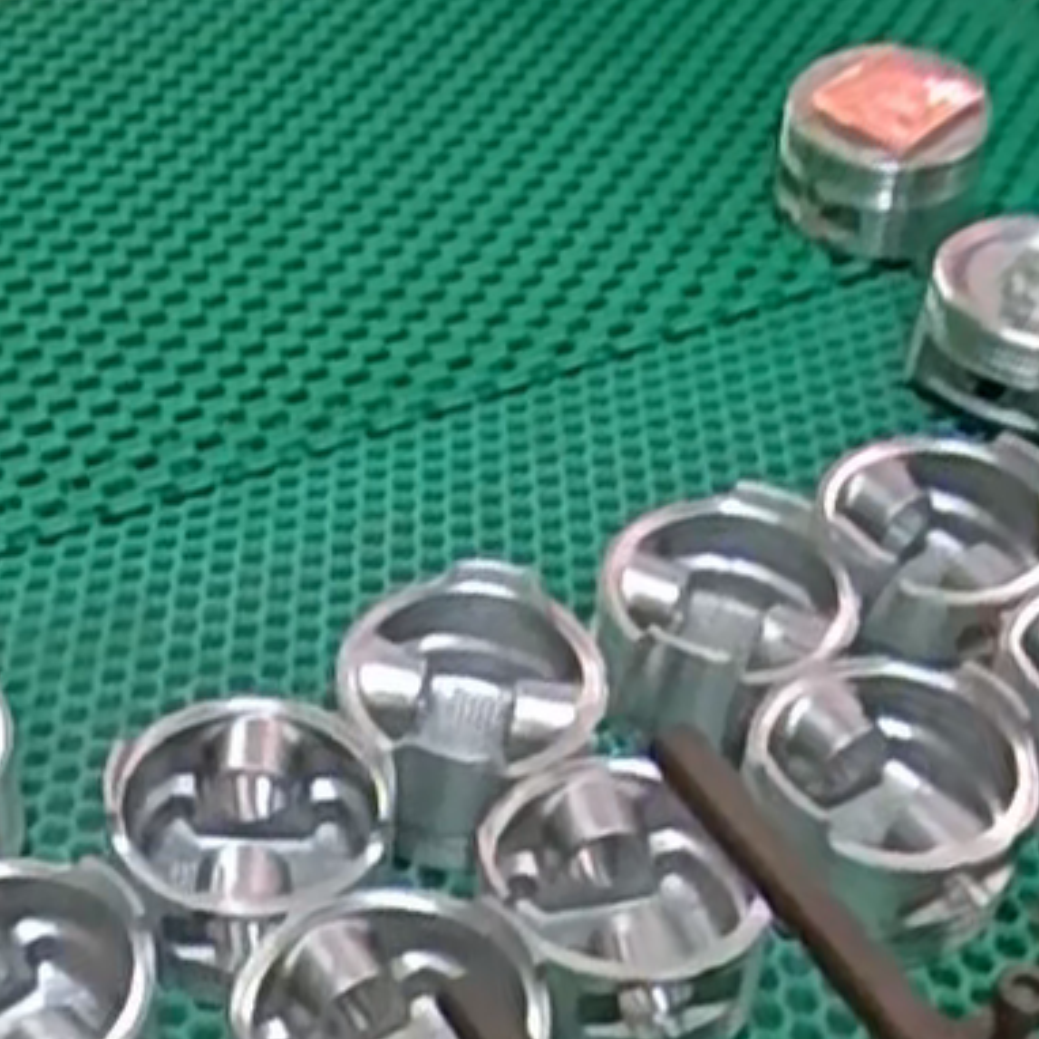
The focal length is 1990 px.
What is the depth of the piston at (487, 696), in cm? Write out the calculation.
Endpoints: (396, 852), (600, 654)
Actual size: about 8.6 cm
Size in pixels = sqrt((600 - 396)^2 + (852 - 654)^2) = 284 px
Depth = focal length * actual size / size in pixels = 1990 * 8.6 / 284 = 60.3 cm
